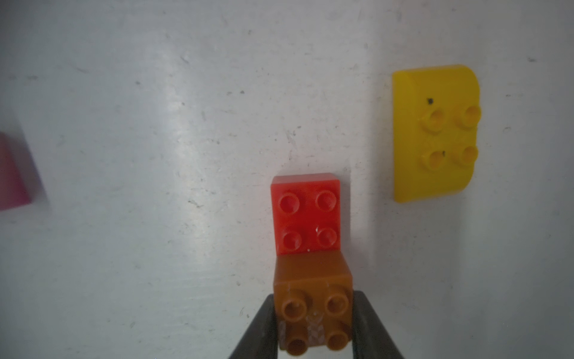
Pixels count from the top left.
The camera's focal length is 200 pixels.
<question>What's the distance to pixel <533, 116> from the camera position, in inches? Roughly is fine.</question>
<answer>about 5 inches</answer>
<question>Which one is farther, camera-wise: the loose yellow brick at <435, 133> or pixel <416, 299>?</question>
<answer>pixel <416, 299></answer>
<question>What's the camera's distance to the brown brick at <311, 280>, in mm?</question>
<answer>about 79 millimeters</answer>
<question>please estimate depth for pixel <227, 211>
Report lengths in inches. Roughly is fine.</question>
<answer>about 4 inches</answer>
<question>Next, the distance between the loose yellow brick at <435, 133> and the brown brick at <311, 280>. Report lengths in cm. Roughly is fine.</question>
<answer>about 8 centimeters</answer>
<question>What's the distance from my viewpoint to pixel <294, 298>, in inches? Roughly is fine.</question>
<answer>about 3 inches</answer>
